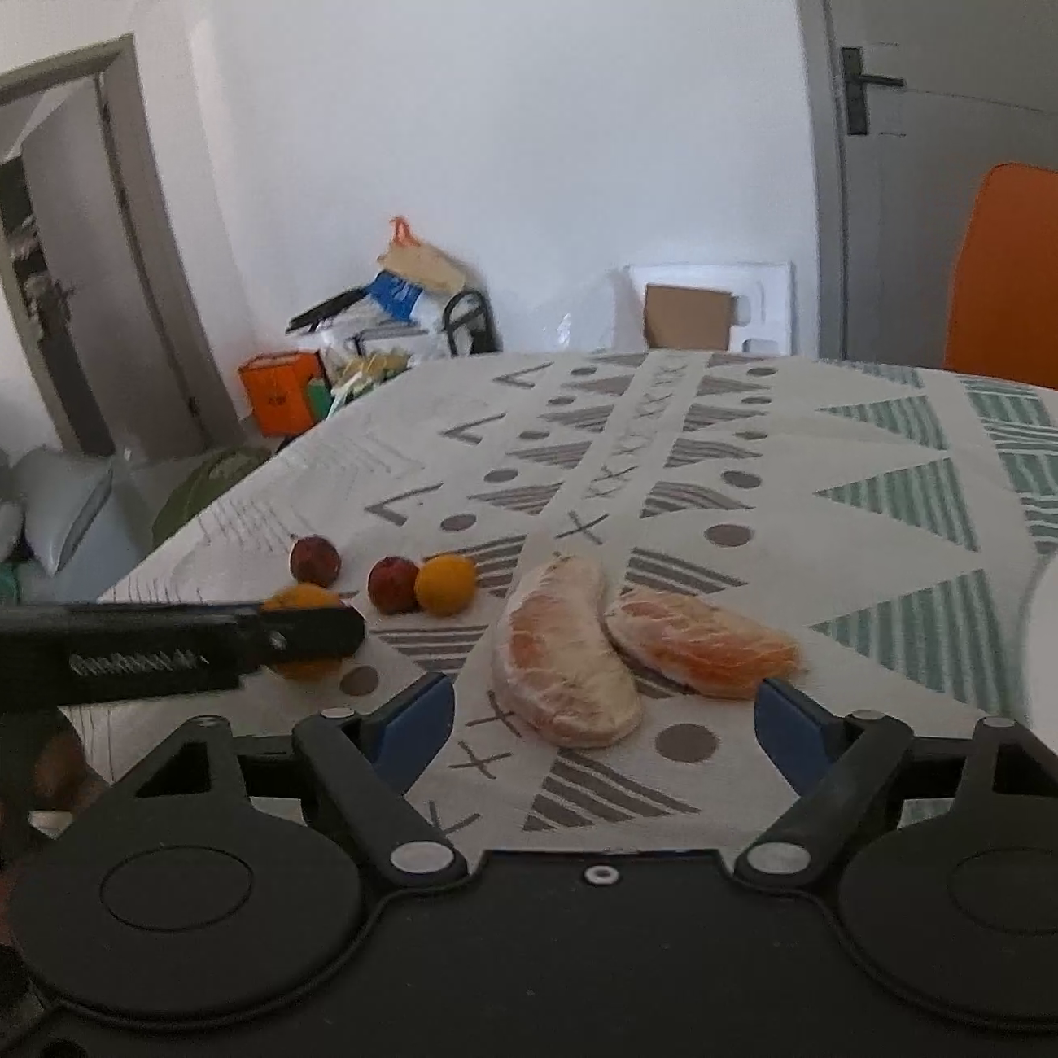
Is the small fruit seen at [446, 578] small enough across to fit a 5 cm opening?
A. Yes
B. No
A
How much distance separates the camera from the small fruit seen at [446, 578]?
A. 13.5 cm
B. 41.2 cm
C. 23.6 cm
C
